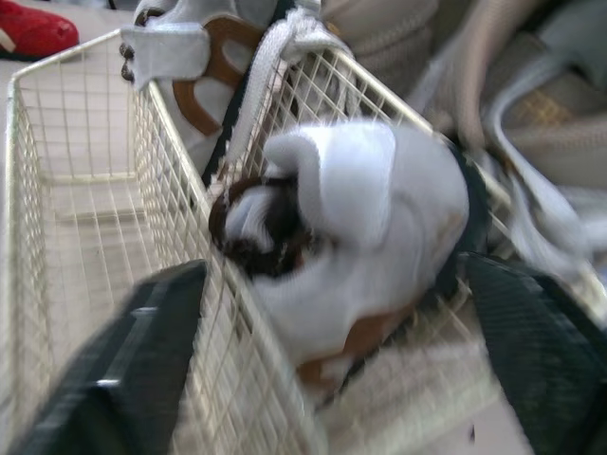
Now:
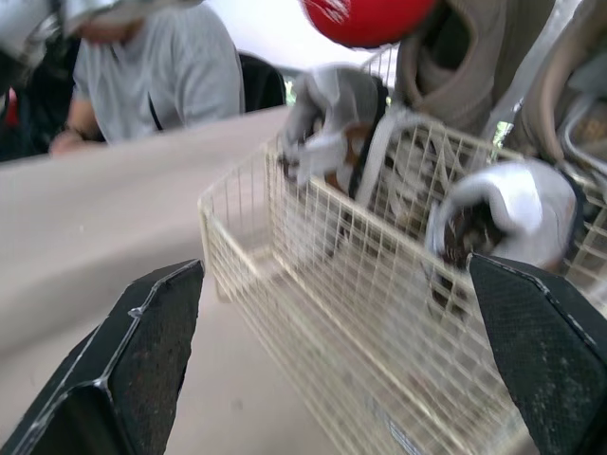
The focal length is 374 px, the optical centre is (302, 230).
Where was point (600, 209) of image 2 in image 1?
[505, 238]
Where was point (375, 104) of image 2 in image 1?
[272, 2]
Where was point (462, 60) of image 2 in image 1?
out of view
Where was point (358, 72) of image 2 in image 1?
out of view
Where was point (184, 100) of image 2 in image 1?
out of view
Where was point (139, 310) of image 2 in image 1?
on the gripper
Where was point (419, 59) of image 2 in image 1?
out of view
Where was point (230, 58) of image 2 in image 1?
out of view
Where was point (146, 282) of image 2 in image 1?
on the gripper
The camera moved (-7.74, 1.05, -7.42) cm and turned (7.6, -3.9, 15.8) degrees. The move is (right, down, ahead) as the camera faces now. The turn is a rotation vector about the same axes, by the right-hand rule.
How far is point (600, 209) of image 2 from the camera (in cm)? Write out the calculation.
Same point in image 1: (505, 238)
Lens distortion: too large to triangulate
Depth ≈ 17.5 cm
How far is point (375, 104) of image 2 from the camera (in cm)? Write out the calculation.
Same point in image 1: (272, 2)
Lens distortion: small
With the camera's turn undone = (272, 2) rotated by (-7.6, 3.9, -15.8) degrees = (248, 78)
Disparity in x = 248 - 375 = -127 px
Pixels from centre = 248 - 302 = -54 px
Depth = (focal length · move right - pixels from centre · move ahead) / disparity = (374 · (-7.74) - (-54) · (-7.42)) / (-127) = (-2894.76 - 400.68) / (-127) = -3295.44 / (-127) = 25.9 cm
